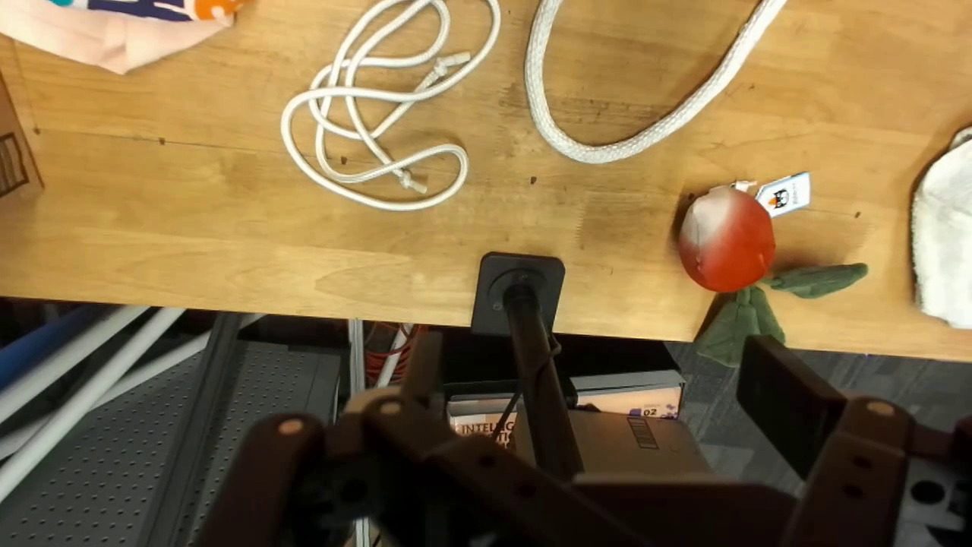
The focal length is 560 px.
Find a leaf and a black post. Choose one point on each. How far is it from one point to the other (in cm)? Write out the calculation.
Leaf: at (808, 282), depth ~ 50.1 cm
Black post: at (551, 434), depth ~ 34.6 cm
Gap in the image plane ~ 26.5 cm
Depth gap = 50.1 - 34.6 = 15.5 cm
Straight-line distance = sqrt(gap in the image plane**2 + depth gap**2) = sqrt(26.5**2 + 15.5**2) = 30.7 cm
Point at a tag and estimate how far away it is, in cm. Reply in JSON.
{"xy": [784, 194], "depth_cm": 48.8}
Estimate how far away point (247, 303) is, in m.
0.498
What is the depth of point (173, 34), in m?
0.377
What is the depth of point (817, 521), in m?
0.076
